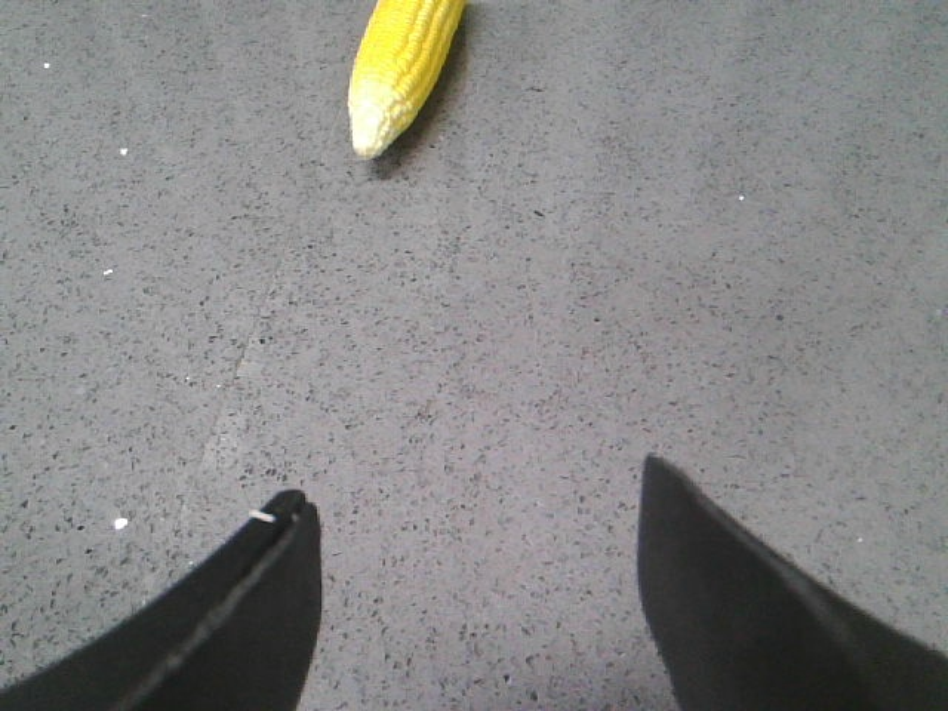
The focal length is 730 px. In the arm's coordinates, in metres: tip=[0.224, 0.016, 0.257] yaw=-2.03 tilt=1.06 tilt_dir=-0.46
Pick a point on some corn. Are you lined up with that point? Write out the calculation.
Corn: at (402, 67)
Spot straight below the gripper: below the image
Offset right in the image ≈ -0.038 m
Offset up in the image ≈ 0.309 m
Image right, in the arm's axes = (cos(yaw), sin(yaw)) = (cos(-2.03), sin(-2.03)) = (-0.443, -0.896)
Image up, in the arm's axes = (-sin(yaw), cos(yaw)) = (0.896, -0.443)
Move = offset right × image right + offset up × image up = -0.038 × (-0.443, -0.896) + 0.309 × (0.896, -0.443) = (0.294, -0.103) m
Target = tip + move = (0.224, 0.016) + (0.294, -0.103) = (0.518, -0.087) m
Distance to move = √(0.294² + (-0.103)²) = 0.312 m
Lined up (within 0.02 m)? 0.312 ≥ 0.02, so no
